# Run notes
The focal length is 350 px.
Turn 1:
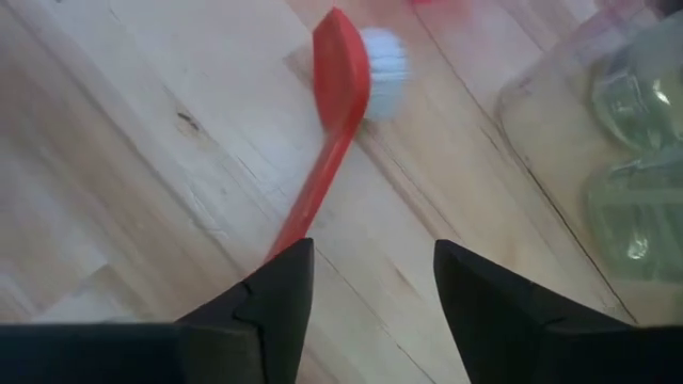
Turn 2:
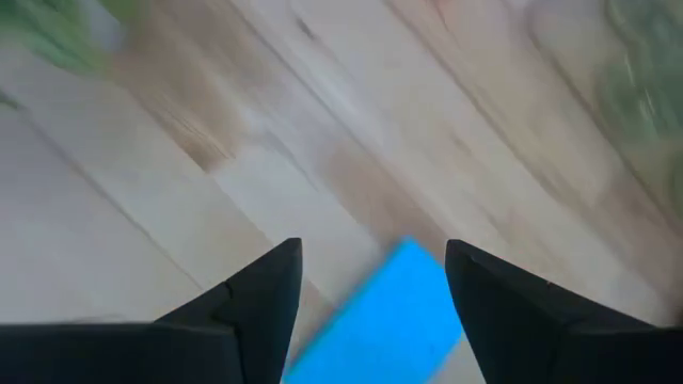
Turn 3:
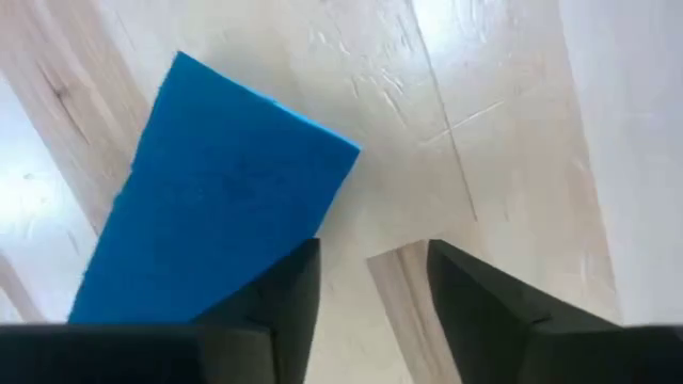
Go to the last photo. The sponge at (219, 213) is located 5.1 centimetres from the end effector's fingertips.
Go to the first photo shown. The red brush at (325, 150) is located 5.9 centimetres from the end effector's fingertips.
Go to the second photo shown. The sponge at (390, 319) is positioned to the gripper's right.
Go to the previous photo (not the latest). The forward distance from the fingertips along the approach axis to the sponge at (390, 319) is 6.8 centimetres.
